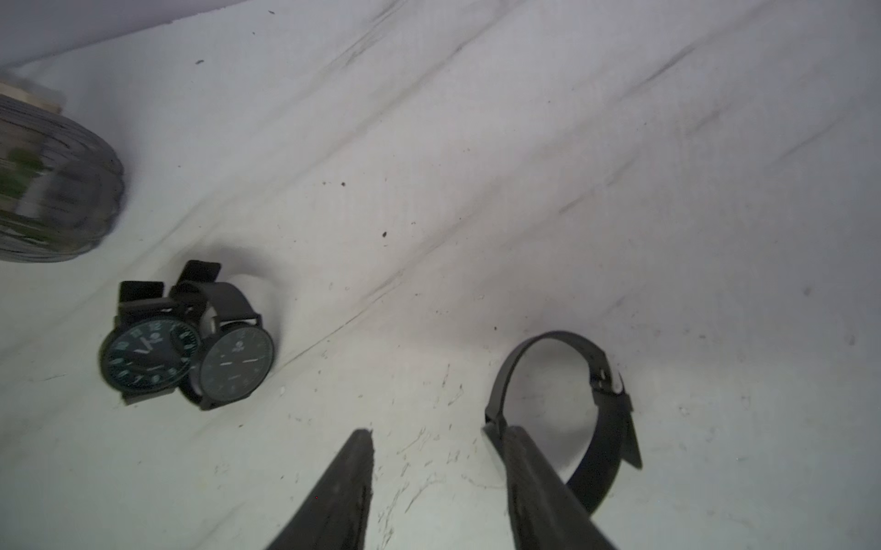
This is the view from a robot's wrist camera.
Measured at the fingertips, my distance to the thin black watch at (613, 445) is 9.0 cm.
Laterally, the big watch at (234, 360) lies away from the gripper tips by 10.8 cm to the left.
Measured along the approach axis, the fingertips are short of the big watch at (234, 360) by 6.4 cm.
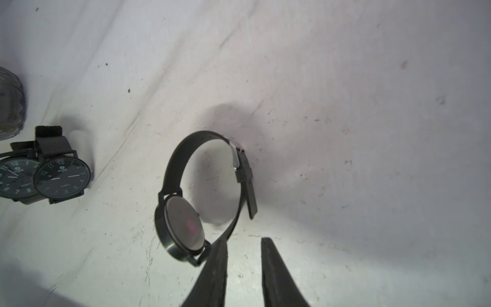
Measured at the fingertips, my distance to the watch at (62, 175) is 19.4 cm.
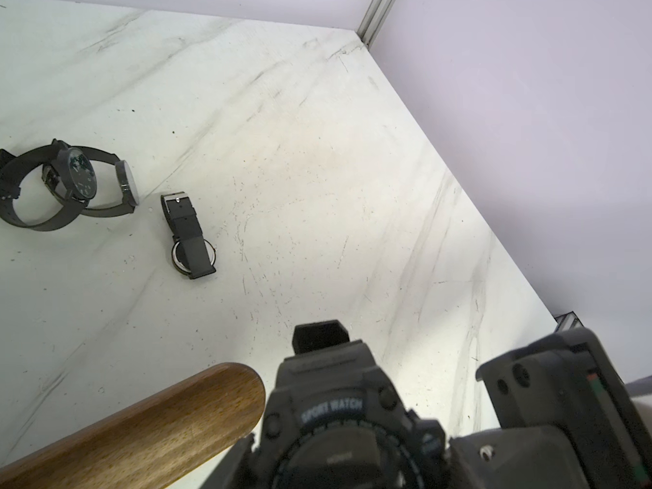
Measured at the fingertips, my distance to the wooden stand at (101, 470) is 16.9 cm.
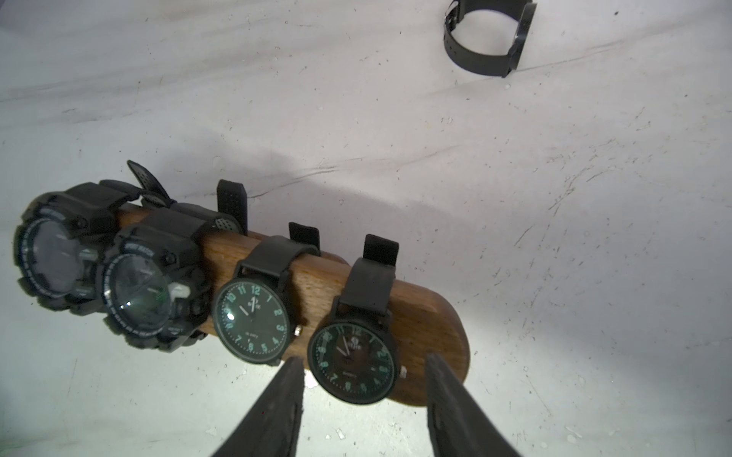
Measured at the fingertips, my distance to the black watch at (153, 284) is 10.0 cm.
